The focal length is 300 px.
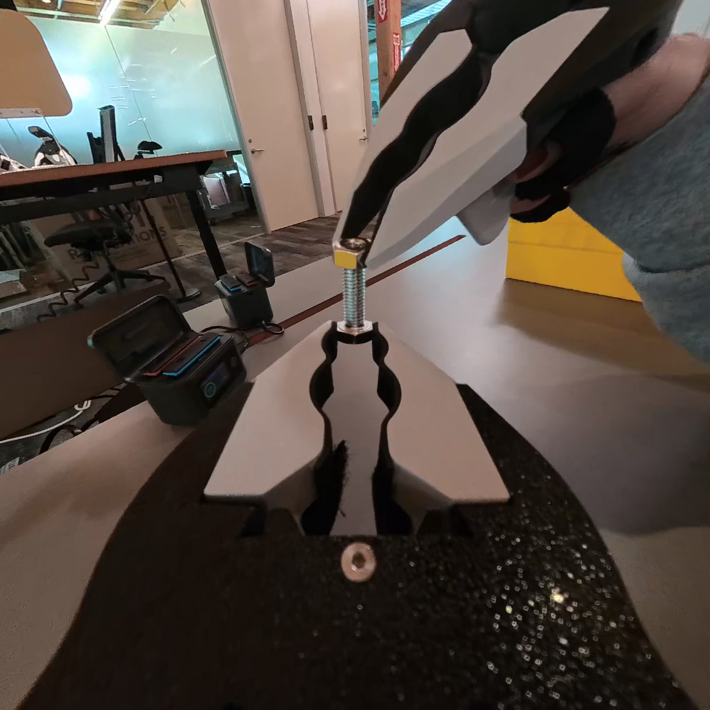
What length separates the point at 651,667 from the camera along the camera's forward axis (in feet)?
0.139

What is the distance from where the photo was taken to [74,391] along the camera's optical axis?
323mm

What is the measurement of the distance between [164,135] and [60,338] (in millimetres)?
3699

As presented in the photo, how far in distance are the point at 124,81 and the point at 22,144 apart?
1.001 metres

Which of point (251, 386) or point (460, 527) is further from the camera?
point (251, 386)

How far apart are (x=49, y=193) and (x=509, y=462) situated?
167.9 centimetres

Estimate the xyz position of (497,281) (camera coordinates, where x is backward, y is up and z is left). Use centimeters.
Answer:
(-42.2, 10.3, -20.1)

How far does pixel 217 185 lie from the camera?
393.9 cm

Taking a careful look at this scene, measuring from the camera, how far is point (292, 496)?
0.067m

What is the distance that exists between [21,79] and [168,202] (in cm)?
275.1

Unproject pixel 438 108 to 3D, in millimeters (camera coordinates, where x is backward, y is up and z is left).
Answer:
(-123, 102, -34)

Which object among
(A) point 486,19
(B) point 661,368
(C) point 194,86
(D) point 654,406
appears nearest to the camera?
(A) point 486,19

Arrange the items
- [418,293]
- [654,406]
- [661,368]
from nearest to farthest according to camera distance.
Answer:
[654,406] → [661,368] → [418,293]

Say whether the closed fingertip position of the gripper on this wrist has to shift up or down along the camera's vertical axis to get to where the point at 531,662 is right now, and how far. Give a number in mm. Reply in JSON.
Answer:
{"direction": "down", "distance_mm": 56}

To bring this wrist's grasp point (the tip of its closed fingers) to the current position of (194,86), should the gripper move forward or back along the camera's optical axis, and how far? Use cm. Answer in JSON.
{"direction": "forward", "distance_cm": 281.7}

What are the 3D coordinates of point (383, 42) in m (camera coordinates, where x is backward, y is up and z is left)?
(-2.795, 2.934, -0.265)

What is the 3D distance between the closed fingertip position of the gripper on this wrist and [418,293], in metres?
0.289

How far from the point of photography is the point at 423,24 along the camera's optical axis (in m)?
4.331

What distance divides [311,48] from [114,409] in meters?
4.912

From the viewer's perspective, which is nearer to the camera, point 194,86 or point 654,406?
point 654,406

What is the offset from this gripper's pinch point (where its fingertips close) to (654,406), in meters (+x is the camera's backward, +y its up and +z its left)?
(-0.066, -0.053, -0.219)

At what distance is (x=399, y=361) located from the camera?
10.6 cm

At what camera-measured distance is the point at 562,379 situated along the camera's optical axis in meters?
0.250

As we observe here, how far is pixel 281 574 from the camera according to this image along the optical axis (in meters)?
0.048

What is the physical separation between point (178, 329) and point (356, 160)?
5.238 m

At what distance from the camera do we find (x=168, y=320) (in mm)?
269

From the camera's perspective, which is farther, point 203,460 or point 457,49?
point 457,49
